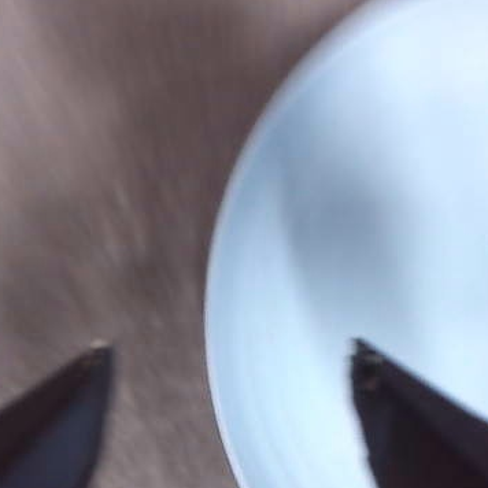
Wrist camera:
How long is a straight line from the fingertips to the plate at pixel (x=469, y=250)? No need to be exact. Reply in plain English.

Distance is 11 cm.

